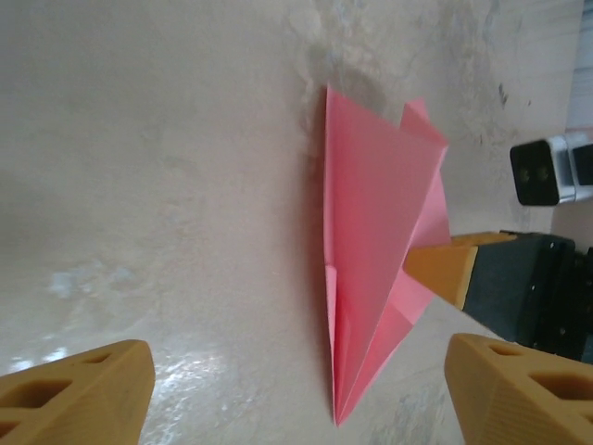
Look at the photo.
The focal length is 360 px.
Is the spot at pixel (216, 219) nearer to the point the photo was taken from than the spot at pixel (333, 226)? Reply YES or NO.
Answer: YES
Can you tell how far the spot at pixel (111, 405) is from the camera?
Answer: about 75 millimetres
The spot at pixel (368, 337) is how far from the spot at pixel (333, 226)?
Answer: about 64 millimetres
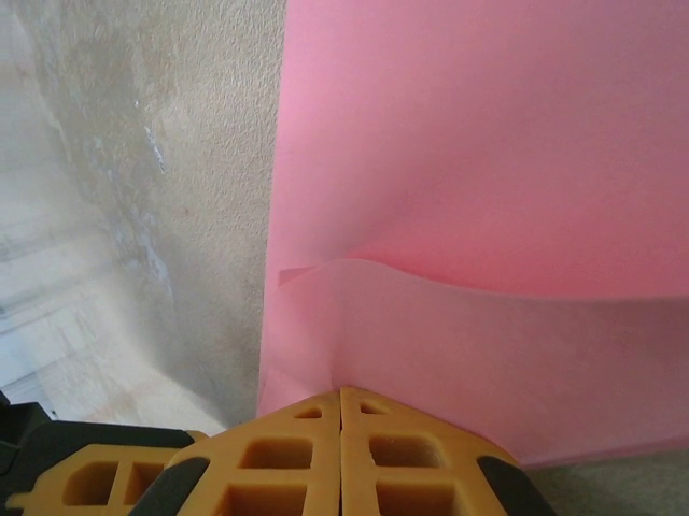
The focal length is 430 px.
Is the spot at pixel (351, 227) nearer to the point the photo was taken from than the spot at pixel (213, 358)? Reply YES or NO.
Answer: YES
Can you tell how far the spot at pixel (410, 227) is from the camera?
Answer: about 65 millimetres
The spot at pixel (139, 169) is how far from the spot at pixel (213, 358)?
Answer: about 62 millimetres
